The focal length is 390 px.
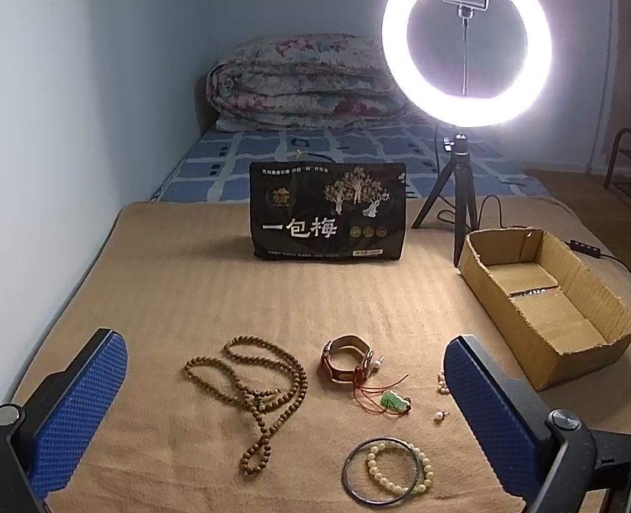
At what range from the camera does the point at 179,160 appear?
1049 mm

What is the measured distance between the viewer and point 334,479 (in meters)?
0.31

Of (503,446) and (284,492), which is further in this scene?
(284,492)

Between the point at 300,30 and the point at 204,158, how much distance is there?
814 mm

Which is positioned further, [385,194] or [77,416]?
[385,194]

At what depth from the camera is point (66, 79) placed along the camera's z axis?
449 millimetres

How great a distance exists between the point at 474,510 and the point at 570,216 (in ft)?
2.40

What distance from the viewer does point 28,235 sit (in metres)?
0.40

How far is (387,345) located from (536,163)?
6.614ft

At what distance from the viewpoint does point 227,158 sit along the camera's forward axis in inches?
41.25

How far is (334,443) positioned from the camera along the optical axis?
1.123ft

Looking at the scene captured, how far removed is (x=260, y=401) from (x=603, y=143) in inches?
98.69

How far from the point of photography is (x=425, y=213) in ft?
2.22

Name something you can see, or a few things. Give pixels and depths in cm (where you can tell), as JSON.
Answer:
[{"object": "pale bead bracelet", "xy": [386, 468]}, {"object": "empty cardboard box", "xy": [546, 305], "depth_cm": 49.3}, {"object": "tripod", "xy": [464, 39], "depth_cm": 46.0}, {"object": "brown leather watch", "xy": [345, 360], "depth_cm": 43.2}, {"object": "folded quilt", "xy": [305, 80], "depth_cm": 119.2}, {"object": "black snack bag", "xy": [327, 212], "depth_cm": 57.7}]

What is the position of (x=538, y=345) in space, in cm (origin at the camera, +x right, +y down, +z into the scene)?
(24.5, 10.1, 36.6)

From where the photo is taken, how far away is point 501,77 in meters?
0.48

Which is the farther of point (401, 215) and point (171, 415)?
point (401, 215)

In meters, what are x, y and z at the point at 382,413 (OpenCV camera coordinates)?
(0.071, 0.161, 0.370)
